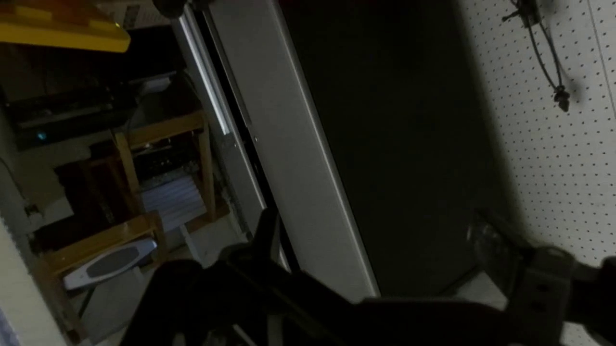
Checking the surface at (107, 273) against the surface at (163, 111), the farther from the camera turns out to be the surface at (163, 111).
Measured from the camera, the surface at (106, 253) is 1.6 meters away.
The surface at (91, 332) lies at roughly 1.8 meters from the camera.
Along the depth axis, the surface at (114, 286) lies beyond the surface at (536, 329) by 1.8 meters.
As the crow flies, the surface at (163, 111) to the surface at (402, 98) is 1.6 meters.
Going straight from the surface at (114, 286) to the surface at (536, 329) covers 2.2 meters.
